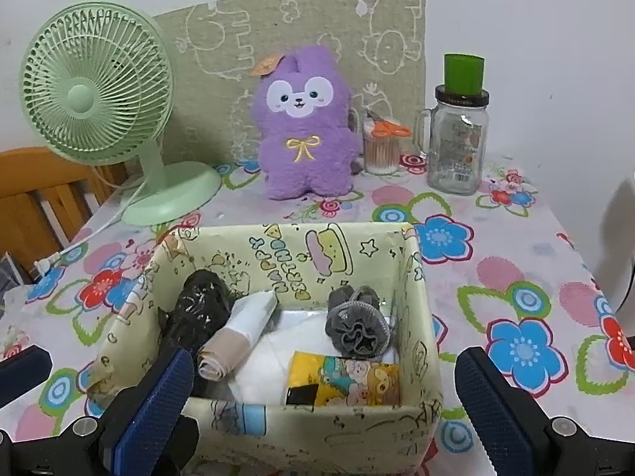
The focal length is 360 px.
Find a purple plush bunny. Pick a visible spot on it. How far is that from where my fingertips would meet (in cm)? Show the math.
Where the fingertips would meet: pixel (326, 352), depth ~ 12.9 cm
Purple plush bunny: pixel (306, 129), depth ~ 45.2 cm
Ahead = object depth - fingertip depth = 45.2 - 12.9 = 32.3 cm
Right of the fingertips ~ -2.3 cm
Down from the fingertips ~ -19.6 cm
Total distance = sqrt(ahead**2 + right**2 + down**2) = sqrt(32.3**2 + (-2.3)**2 + (-19.6)**2) = 37.9 cm
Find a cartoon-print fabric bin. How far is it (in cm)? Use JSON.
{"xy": [326, 429], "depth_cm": 15.2}
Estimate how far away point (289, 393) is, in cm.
20.6
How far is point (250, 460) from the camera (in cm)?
20.0
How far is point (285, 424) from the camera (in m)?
0.15
